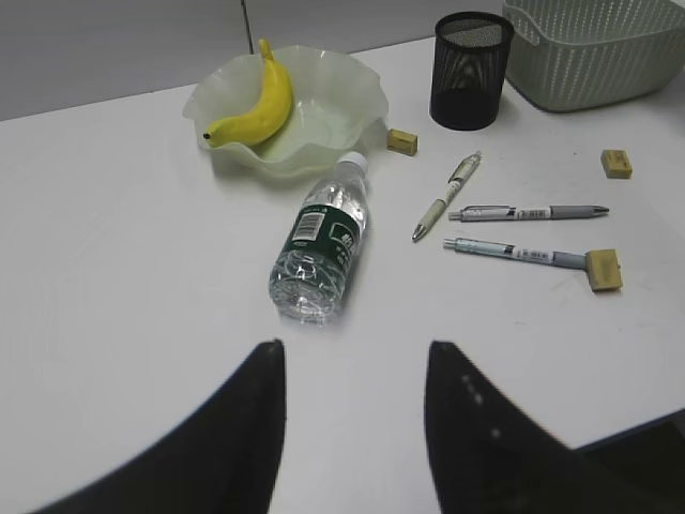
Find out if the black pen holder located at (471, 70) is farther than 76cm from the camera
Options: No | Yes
No
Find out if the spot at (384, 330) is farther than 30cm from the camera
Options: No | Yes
Yes
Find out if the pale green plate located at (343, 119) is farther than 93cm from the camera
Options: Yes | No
No
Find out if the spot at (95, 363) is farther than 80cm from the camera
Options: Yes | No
No
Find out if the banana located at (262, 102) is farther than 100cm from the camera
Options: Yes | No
No
